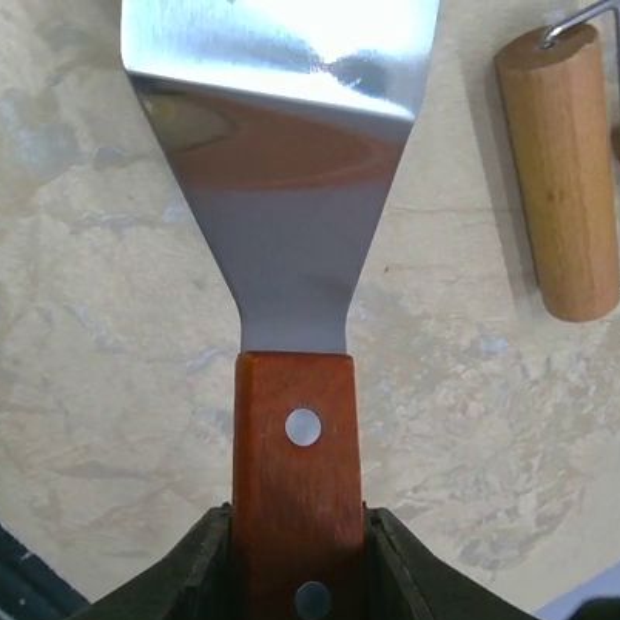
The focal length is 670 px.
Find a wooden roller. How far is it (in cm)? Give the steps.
Location: (549, 77)
Edges: (519, 180), (611, 170)
Apparent span = √((611 − 519)² + (180 − 170)²) = 93 px
Physical span ≈ 2.9 cm
Depth = focal length × physical span / apparent span = 670 × 2.9 / 93 = 20.9 cm
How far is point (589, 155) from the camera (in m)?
0.21
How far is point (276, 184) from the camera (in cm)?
15.3
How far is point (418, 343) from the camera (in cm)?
27.2
